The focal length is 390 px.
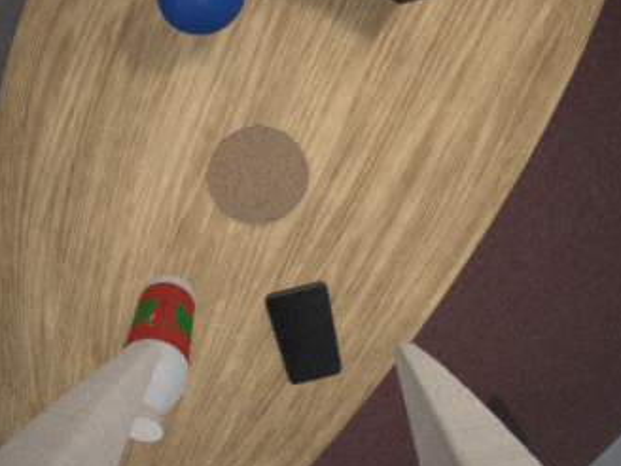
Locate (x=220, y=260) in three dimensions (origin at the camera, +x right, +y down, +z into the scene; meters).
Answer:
(-0.090, 0.027, 0.385)

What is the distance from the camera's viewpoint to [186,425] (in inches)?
18.99

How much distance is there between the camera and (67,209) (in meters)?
0.331

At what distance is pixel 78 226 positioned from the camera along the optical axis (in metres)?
0.341

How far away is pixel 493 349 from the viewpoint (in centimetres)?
163.8

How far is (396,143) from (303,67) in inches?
4.46

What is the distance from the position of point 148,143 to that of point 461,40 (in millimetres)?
305

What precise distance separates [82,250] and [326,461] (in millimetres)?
1892

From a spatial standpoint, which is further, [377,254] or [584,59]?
[584,59]

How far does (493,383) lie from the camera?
1764 mm

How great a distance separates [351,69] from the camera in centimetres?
32.7

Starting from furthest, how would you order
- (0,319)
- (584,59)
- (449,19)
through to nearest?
(584,59)
(0,319)
(449,19)

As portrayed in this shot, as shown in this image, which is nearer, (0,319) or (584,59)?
(0,319)

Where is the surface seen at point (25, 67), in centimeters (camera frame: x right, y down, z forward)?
(-25.4, -15.6, 26.7)

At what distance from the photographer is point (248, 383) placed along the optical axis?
46.4 centimetres

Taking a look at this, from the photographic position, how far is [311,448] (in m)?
0.548

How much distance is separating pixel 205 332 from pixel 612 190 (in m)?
1.770
